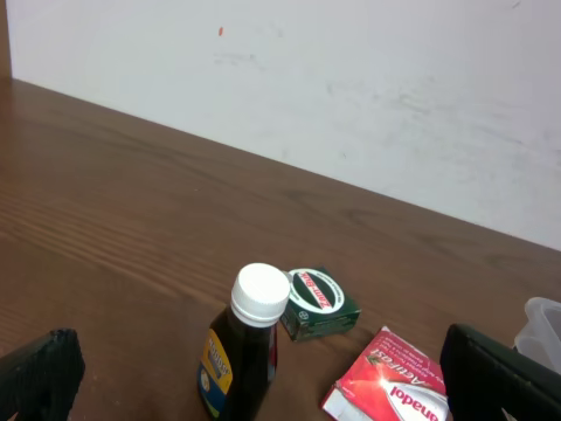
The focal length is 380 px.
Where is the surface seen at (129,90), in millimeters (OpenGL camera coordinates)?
(-249, 196, -604)

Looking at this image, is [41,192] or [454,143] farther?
[454,143]

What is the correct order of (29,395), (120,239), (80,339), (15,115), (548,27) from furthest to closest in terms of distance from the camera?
(15,115) → (548,27) → (120,239) → (80,339) → (29,395)

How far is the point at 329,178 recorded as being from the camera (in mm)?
621

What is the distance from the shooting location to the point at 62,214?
0.37 metres

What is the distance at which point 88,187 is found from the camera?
1.375 ft

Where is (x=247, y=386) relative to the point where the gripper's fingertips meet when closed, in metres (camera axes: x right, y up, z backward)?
(-0.011, -0.066, -0.119)

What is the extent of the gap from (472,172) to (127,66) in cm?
55.3

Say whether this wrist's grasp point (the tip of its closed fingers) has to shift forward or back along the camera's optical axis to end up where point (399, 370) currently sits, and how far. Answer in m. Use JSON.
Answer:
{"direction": "forward", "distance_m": 0.182}

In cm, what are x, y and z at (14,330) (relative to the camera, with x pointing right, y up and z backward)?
(-18.8, -8.5, -25.2)

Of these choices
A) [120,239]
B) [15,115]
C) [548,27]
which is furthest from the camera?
[15,115]

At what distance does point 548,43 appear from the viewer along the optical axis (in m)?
0.49

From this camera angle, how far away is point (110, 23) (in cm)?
55.9

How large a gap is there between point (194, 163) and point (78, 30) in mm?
290

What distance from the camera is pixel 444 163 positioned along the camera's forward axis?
58.0cm

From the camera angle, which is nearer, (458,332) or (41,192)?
(458,332)

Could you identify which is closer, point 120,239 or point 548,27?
point 120,239

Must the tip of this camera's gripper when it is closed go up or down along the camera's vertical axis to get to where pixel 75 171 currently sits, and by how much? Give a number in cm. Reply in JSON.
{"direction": "up", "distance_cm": 8.2}

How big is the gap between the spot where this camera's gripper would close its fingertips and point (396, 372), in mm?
216

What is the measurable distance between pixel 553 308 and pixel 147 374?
11.49 inches

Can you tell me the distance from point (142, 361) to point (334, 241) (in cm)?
27.3

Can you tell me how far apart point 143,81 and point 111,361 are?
0.47 meters

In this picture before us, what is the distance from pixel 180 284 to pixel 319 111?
1.155 feet

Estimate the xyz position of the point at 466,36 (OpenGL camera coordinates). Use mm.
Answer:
(237, 222, -501)

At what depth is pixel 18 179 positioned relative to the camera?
397 mm

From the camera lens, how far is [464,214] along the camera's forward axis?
614mm

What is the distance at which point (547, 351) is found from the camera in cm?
24.7
